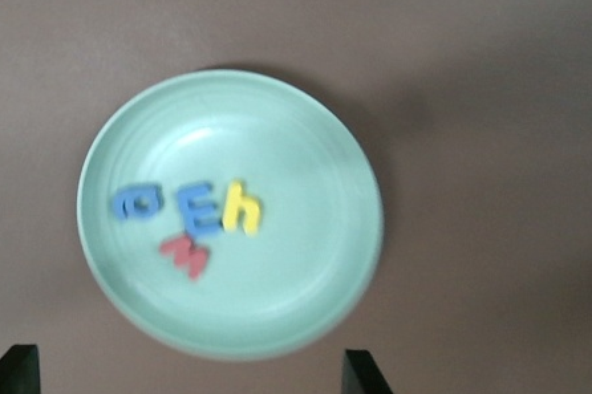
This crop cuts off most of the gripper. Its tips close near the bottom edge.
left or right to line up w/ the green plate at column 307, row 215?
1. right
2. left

1. right

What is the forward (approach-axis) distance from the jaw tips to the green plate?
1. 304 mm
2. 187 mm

2. 187 mm

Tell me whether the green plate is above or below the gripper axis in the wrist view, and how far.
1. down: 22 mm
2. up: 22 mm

2. up: 22 mm

